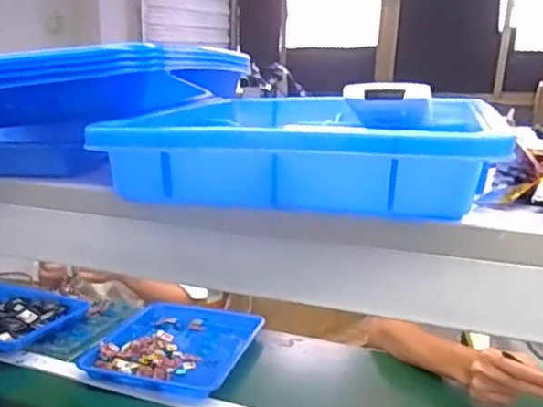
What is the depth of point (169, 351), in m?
1.134
